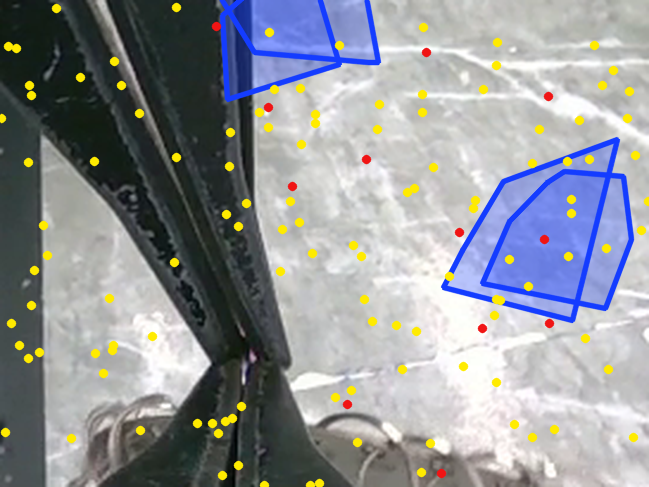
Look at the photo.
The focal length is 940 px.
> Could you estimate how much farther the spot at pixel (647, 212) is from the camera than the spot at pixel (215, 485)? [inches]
12.7 inches
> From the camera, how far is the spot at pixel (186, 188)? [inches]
5.2 inches
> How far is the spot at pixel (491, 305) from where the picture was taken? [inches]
15.7 inches
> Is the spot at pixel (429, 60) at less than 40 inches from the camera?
yes
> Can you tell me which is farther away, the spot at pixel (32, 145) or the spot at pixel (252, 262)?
the spot at pixel (32, 145)
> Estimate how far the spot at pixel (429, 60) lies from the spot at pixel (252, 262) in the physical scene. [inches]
13.9 inches
